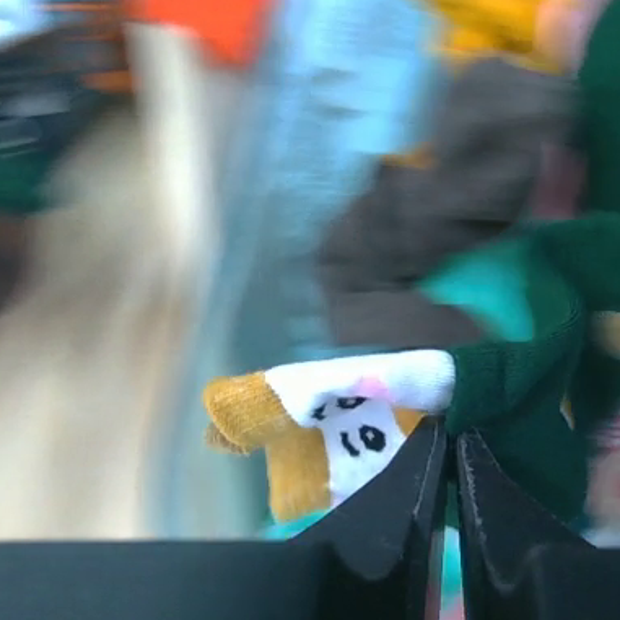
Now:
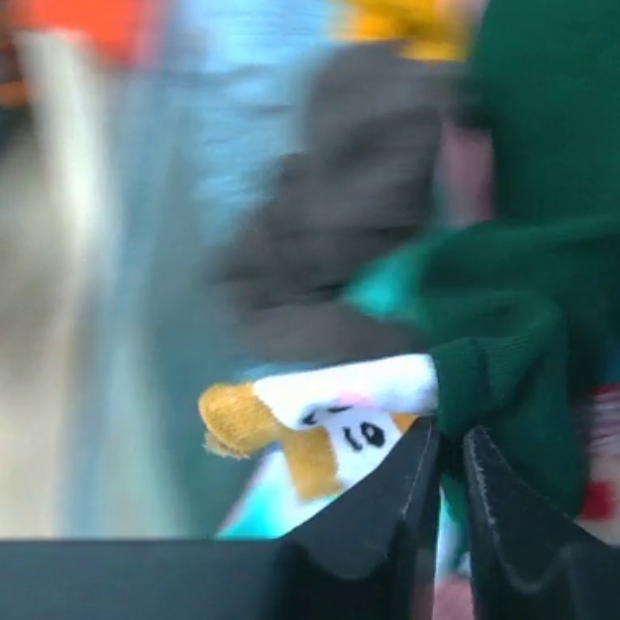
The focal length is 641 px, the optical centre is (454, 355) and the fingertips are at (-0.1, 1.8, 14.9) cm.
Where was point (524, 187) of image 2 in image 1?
out of view
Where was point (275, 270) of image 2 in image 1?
[365, 258]
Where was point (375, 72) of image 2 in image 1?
[505, 79]
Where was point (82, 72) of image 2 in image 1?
[187, 66]
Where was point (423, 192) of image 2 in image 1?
[525, 192]
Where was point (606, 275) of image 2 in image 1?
out of view
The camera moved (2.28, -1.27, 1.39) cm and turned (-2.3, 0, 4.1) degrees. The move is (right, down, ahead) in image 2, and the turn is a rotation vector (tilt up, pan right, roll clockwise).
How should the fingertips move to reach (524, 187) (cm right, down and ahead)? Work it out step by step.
In image 1: out of view, so can't triangulate
Depth by eye ≈ 16.3 cm
Right of the camera = (x - centre x) * depth / focal length = (524 - 454) * 16.3 / 641 = 1.8 cm
Down from the camera = (y - centre y) * depth / focal length = (187 - 355) * 16.3 / 641 = -4.3 cm
From the fingertips = (right, down, depth) - fingertips = (1.8, -4.3, 16.3) - (-0.1, 1.8, 14.9) = (1.9, -6.1, 1.4) cm
If I closed now, would that point be between the fingertips? no
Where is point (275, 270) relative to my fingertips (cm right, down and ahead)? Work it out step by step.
In image 1: (365, 258)
Lens distortion: small
Corrected for the turn = (365, 258) rotated by (2.3, 0, -4.1) degrees = (357, 238)
Parallax in x = 357 - 275 = 82 px
Pixels from centre = 357 - 454 = -97 px
Depth = (focal length * move right - pixels from centre * move ahead) / parallax = (641 * 2.28 - (-97) * 1.39) / 82 = (1461.48 - (-134.83)) / 82 = 1596.31 / 82 = 19.5 cm
Right of the camera = (x - centre x) * depth / focal length = (275 - 454) * 19.5 / 641 = -5.4 cm
Down from the camera = (y - centre y) * depth / focal length = (270 - 355) * 19.5 / 641 = -2.6 cm
From the fingertips = (right, down, depth) - fingertips = (-5.4, -2.6, 19.5) - (-0.1, 1.8, 14.9) = (-5.3, -4.4, 4.6) cm
If I closed now, would that point be between the fingertips? no
